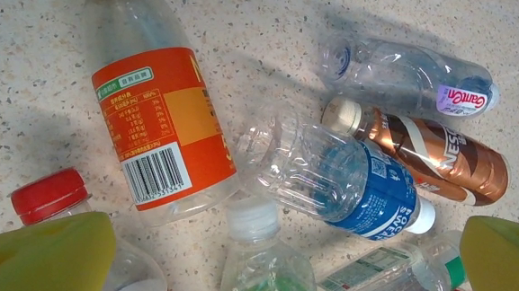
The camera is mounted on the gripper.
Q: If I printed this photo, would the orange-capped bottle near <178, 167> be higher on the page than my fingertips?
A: yes
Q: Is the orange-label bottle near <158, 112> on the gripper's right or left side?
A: left
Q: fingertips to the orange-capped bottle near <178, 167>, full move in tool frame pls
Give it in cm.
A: 5.3cm to the left, then 3.3cm down, then 7.1cm forward
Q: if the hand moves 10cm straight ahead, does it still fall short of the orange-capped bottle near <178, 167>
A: no
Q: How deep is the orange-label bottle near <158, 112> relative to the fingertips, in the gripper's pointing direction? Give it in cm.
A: 8.4cm
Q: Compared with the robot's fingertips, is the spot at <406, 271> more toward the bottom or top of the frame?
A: bottom
